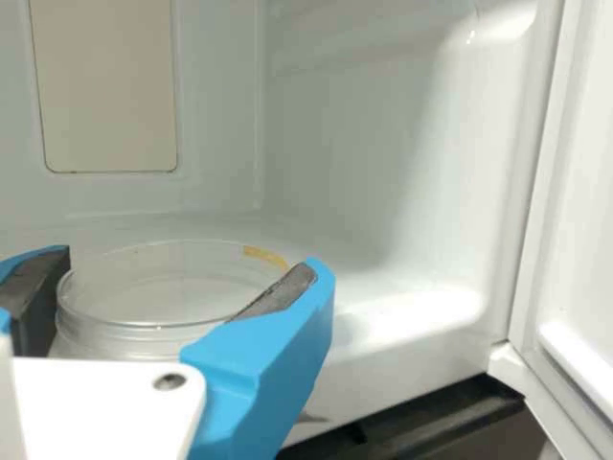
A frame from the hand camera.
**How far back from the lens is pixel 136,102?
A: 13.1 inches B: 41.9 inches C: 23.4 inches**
A

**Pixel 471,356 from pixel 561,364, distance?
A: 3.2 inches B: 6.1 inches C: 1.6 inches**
C

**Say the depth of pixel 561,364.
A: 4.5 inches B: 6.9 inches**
B

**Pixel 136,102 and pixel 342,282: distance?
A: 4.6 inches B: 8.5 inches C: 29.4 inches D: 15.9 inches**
B

